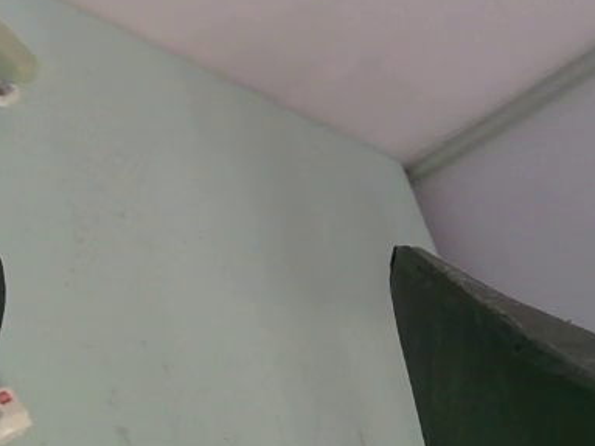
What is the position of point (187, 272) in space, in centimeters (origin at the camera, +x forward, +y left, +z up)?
(59.9, 10.1, -4.5)

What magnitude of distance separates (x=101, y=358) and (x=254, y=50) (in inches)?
17.38

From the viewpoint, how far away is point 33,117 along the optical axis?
544 mm

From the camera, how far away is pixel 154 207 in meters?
0.609

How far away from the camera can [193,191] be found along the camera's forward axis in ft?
2.172

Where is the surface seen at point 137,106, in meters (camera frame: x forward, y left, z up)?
(0.657, 0.163, 0.118)

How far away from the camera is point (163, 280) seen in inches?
22.58

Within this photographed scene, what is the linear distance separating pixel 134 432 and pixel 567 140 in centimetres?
76.1

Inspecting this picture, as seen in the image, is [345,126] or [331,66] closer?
[331,66]

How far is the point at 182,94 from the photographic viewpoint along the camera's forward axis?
728 millimetres

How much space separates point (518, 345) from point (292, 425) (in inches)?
21.38

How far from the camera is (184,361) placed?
54.7 centimetres

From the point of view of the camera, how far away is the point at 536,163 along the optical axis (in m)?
1.014

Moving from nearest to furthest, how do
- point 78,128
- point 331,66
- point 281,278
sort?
point 78,128 → point 281,278 → point 331,66

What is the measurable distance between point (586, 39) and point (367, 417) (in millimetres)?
602

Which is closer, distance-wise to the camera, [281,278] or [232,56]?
[281,278]

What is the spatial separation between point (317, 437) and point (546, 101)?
0.632 metres

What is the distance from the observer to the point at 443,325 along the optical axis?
4.84 inches

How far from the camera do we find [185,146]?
2.260 ft

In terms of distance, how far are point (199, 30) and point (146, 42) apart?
2.43 inches

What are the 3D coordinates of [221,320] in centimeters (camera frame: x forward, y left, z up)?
(60.5, 7.1, -8.8)

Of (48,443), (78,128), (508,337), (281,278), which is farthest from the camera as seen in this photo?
(281,278)
